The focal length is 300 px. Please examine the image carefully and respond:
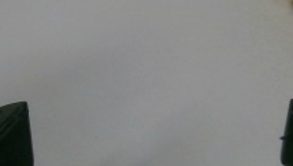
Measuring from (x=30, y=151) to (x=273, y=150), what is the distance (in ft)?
0.415

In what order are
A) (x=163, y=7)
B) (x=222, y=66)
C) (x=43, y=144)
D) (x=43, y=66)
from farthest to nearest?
(x=163, y=7) → (x=222, y=66) → (x=43, y=66) → (x=43, y=144)

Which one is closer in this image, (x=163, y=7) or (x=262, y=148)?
(x=262, y=148)

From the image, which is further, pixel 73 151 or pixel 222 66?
pixel 222 66

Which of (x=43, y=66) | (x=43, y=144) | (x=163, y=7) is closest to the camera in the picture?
(x=43, y=144)

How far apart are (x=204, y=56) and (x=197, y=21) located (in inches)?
1.44

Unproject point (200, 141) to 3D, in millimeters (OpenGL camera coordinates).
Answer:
(28, -31, -158)

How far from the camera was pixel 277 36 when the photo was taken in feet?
0.744

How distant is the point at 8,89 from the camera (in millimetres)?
160

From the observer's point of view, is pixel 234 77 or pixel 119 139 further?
pixel 234 77

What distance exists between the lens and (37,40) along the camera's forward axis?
18.7 cm

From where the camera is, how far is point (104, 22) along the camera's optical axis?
208 millimetres

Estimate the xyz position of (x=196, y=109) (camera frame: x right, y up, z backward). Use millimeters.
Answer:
(28, -15, -172)

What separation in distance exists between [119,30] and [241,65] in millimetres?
84

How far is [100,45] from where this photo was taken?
0.633ft

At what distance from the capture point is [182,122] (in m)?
0.164

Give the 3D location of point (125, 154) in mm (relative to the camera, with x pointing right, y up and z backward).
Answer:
(-11, -36, -146)

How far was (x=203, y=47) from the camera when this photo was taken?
20.7 cm

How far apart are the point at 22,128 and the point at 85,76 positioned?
0.091 m

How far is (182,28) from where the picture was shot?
0.217 meters

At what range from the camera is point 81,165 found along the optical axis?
0.139 m

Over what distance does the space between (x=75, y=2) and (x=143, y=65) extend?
76 mm
